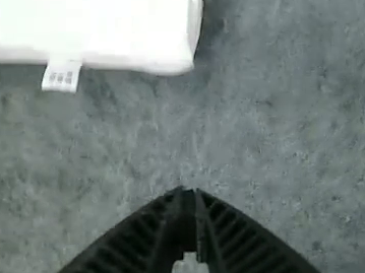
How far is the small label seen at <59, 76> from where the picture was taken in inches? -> 8.7 in
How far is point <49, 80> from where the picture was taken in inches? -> 8.7 in
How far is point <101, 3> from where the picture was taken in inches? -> 8.6 in
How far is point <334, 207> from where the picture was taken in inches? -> 9.5 in
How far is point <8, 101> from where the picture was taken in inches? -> 8.9 in
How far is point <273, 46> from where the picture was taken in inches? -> 8.9 in
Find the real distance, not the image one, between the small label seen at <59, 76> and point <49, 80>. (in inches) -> 0.2 in
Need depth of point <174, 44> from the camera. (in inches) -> 8.7 in
